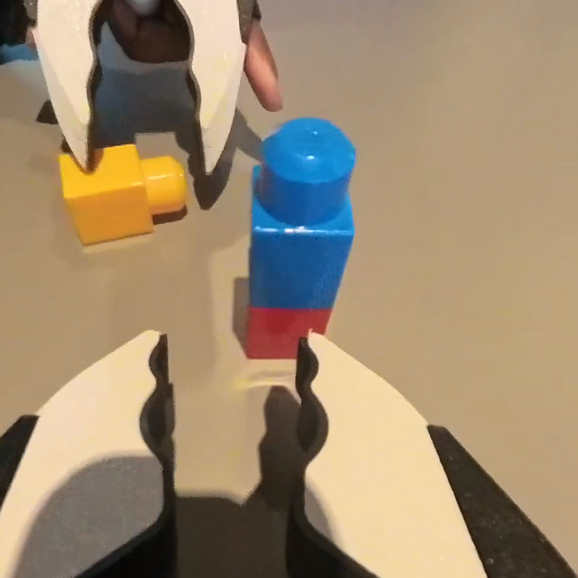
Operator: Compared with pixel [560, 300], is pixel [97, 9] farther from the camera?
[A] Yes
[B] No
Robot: B
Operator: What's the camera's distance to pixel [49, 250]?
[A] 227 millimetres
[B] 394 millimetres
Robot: A
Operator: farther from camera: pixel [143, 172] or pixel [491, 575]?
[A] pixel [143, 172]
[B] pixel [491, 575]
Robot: A
